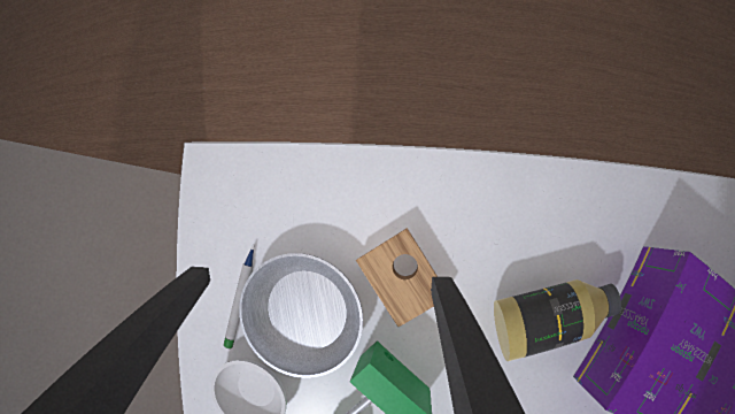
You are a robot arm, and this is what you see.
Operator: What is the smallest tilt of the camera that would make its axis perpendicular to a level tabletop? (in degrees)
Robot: 7
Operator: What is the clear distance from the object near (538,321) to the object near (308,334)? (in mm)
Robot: 117
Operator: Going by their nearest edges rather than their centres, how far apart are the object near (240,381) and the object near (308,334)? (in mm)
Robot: 9
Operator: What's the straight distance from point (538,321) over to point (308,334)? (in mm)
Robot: 211
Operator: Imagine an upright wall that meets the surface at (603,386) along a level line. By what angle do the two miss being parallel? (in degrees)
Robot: 0
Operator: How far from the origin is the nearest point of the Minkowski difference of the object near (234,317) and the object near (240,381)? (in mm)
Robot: 15
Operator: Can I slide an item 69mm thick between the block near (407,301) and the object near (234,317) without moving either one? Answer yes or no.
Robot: yes
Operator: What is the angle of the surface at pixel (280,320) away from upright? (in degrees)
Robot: 90
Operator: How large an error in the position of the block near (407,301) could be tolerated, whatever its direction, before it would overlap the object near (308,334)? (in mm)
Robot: 14
